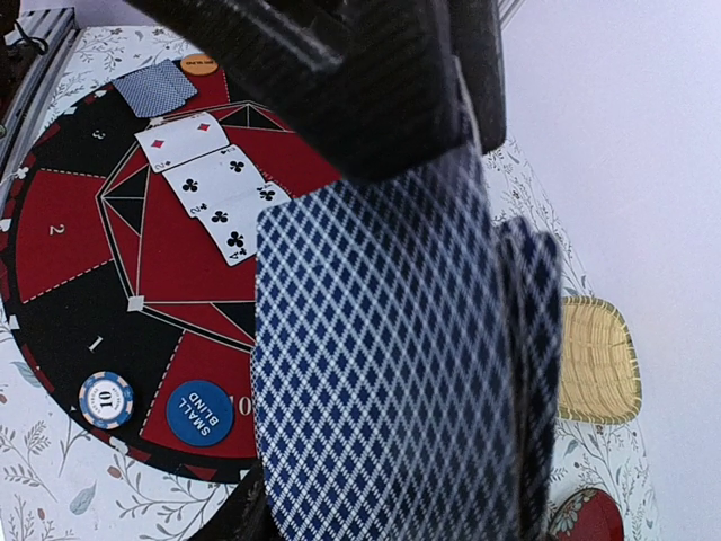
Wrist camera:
Looking through the camera, point 233,448 is about twenty-four centimetres away.
Looking through the camera, point 563,381 is about thirty-seven centimetres away.
Looking through the camera, point 414,451 is about five centimetres away.
Looking through the camera, point 82,79 is about thirty-three centimetres away.
